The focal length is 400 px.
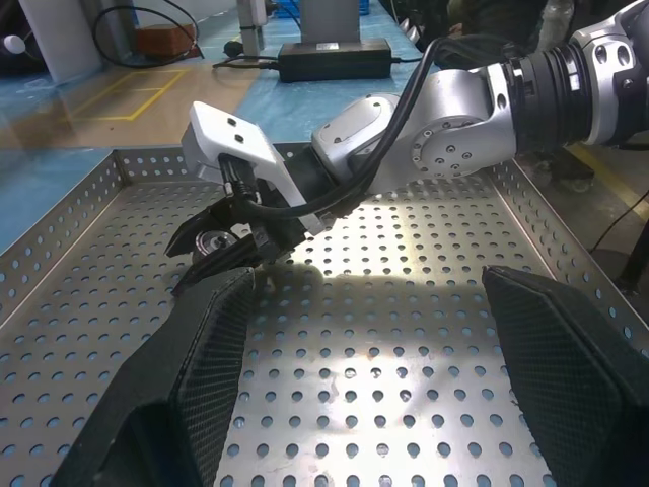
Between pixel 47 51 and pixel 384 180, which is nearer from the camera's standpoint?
pixel 384 180

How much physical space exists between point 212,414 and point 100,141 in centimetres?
55.0

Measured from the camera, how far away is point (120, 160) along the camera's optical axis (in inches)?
15.99

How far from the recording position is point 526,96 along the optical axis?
22.7cm

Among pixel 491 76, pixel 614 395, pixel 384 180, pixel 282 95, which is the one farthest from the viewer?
pixel 282 95

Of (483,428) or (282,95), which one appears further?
(282,95)

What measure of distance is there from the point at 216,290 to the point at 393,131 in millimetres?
158

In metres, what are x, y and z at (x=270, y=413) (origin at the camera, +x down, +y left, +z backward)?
(0.085, 0.028, -0.206)

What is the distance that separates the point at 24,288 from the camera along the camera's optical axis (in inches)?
11.15

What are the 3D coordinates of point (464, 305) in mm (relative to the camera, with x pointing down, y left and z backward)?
(36, -92, -258)

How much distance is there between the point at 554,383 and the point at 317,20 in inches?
32.68

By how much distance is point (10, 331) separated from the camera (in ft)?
0.85

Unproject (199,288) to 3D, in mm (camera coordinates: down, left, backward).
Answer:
(8, 26, -85)

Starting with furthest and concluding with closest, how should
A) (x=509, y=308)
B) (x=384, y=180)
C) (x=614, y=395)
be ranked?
(x=384, y=180) > (x=509, y=308) > (x=614, y=395)

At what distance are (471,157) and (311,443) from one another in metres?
0.19

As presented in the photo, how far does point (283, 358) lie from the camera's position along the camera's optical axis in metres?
0.23

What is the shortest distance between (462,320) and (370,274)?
7.1cm

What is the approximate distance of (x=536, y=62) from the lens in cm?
22.7

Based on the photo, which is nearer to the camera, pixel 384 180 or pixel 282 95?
pixel 384 180

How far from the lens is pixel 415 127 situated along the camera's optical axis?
0.801 ft

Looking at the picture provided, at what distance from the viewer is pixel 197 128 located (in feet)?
0.72

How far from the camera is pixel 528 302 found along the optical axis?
0.268 ft

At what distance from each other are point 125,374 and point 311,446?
150 mm
